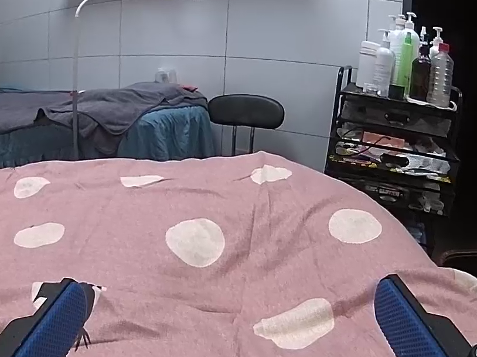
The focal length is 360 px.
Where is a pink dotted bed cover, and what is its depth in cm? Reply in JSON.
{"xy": [207, 195], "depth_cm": 48.8}
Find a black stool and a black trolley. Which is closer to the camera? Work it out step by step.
Black stool: pixel (246, 113), depth ≈ 143.2 cm
Black trolley: pixel (397, 148), depth ≈ 80.5 cm
Depths: 80.5 < 143.2
Closer: black trolley
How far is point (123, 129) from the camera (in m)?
1.020
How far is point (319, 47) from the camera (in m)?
1.355
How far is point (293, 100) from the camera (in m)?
1.461
